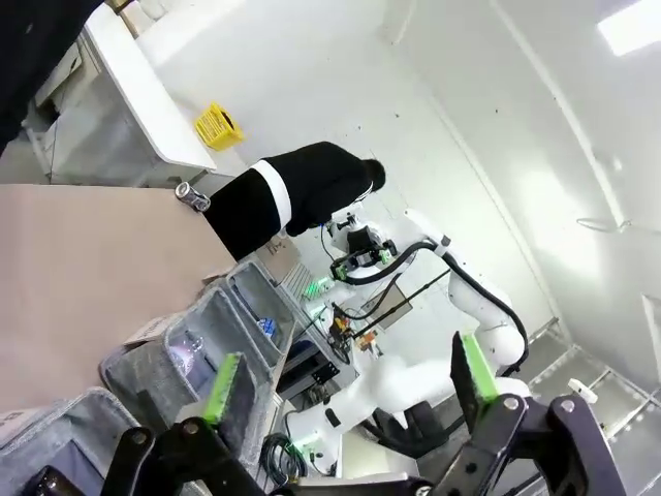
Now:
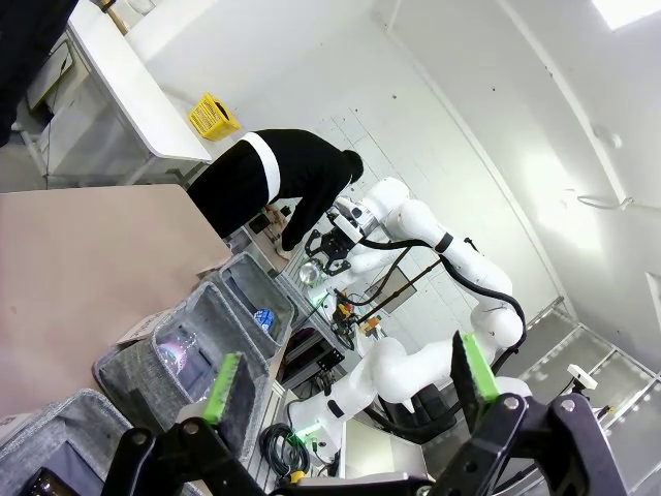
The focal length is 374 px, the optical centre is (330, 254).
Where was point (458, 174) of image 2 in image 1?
[457, 193]
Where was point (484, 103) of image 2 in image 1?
[487, 124]
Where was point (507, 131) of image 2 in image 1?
[508, 152]
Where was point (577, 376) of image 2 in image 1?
[578, 390]
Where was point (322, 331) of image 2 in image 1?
[319, 344]
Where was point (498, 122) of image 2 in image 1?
[499, 143]
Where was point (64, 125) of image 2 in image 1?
[70, 125]
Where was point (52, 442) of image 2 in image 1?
[56, 441]
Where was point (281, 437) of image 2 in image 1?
[279, 447]
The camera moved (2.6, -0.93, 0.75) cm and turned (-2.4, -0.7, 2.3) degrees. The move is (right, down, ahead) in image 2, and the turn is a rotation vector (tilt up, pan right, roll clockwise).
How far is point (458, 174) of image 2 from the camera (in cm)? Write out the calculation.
In image 1: (457, 193)
Lens distortion: too large to triangulate
Depth by eye ≈ 362.4 cm
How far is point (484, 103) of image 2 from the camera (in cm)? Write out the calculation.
In image 1: (487, 124)
Lens distortion: too large to triangulate
Depth by eye ≈ 296.5 cm
